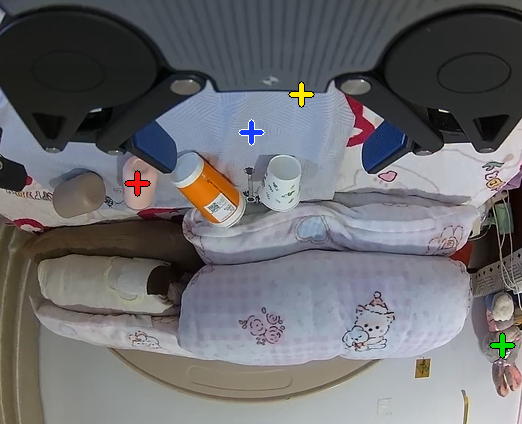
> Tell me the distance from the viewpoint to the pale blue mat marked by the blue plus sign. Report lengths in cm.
40.7 centimetres
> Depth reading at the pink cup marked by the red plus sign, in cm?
43.5 centimetres
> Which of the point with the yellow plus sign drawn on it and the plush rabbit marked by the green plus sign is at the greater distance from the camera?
The plush rabbit marked by the green plus sign
